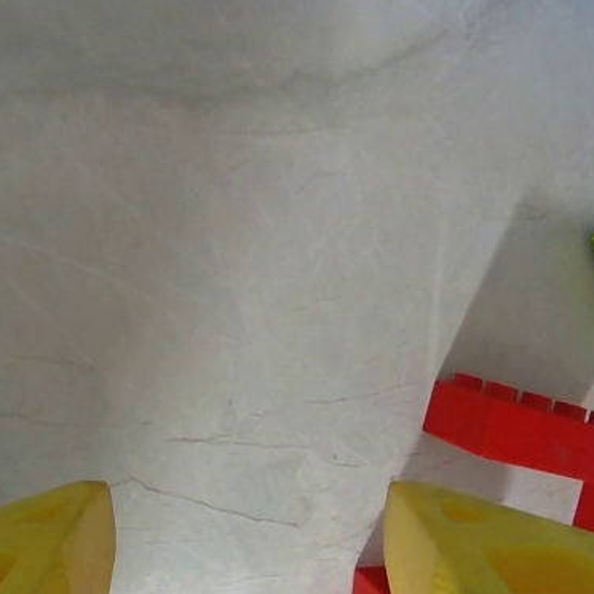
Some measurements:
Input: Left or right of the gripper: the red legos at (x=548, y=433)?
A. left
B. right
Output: B. right
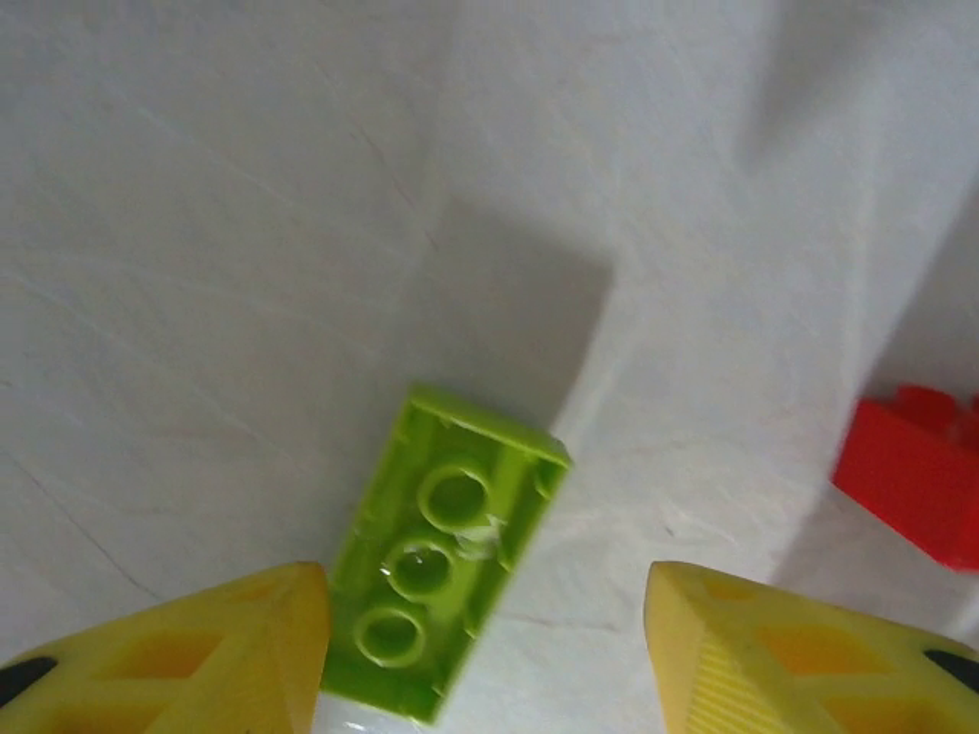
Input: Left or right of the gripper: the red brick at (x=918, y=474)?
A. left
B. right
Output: B. right
